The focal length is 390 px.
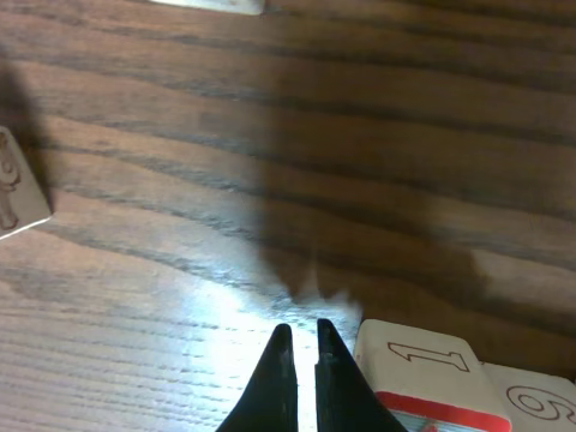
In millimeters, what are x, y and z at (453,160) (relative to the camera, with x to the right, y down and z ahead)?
(41, -14, 96)

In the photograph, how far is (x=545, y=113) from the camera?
0.298ft

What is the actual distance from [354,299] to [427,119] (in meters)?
0.051

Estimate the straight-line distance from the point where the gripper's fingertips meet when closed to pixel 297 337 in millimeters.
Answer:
18

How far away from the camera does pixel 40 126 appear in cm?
10.8

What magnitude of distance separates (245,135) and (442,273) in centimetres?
6.4

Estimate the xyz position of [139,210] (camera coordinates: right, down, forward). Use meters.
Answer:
(-0.042, -0.002, 0.110)

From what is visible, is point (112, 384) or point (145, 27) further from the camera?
point (112, 384)

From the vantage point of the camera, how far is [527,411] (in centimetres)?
9.1

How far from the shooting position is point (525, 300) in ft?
0.335

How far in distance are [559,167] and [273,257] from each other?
7.6 cm

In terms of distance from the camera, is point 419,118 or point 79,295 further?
point 79,295

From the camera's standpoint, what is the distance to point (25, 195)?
10.6 centimetres

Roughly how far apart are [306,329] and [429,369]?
0.035 metres

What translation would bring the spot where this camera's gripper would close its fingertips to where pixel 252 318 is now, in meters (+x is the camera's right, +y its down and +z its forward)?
(-0.012, -0.005, 0.019)

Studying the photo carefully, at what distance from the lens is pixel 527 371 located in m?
0.106

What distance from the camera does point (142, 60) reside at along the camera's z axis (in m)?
0.100

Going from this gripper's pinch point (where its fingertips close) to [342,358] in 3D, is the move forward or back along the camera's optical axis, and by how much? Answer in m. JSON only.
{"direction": "back", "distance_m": 0.022}

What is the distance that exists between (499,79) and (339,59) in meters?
0.038

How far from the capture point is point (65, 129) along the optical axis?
0.107 metres

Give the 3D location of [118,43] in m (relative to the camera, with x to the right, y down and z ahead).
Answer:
(-0.043, -0.044, 0.100)

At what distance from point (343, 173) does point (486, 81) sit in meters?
0.040

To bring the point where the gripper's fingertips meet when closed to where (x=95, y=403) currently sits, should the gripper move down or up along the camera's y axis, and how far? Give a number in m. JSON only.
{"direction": "down", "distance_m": 0.028}

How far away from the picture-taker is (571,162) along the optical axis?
9.3 cm

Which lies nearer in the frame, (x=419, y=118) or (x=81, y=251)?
(x=419, y=118)
